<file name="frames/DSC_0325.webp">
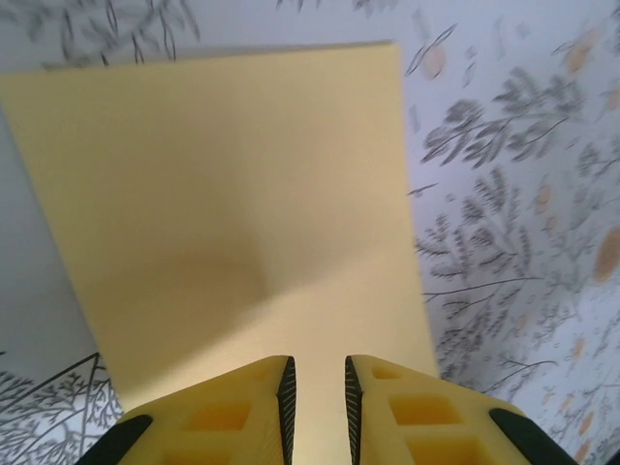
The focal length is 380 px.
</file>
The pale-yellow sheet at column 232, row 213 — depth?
~10 centimetres
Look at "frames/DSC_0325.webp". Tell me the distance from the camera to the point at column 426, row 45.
~12 centimetres
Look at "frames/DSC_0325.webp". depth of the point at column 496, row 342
~19 centimetres
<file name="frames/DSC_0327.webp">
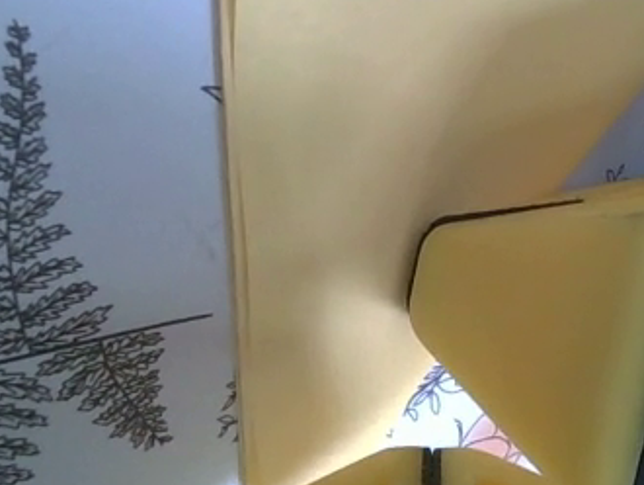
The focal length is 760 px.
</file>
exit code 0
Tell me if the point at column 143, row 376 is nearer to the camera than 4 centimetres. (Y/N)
N
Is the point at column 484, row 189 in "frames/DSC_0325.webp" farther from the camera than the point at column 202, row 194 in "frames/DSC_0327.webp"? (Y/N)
Y
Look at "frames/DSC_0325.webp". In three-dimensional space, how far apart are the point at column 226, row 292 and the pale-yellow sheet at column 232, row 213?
~2 centimetres
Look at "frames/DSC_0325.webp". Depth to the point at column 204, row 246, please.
~10 centimetres
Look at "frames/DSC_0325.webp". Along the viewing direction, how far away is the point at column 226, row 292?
~10 centimetres
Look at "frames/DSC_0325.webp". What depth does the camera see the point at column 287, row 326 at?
~12 centimetres
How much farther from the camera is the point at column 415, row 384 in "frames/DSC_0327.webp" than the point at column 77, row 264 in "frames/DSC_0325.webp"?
3 centimetres
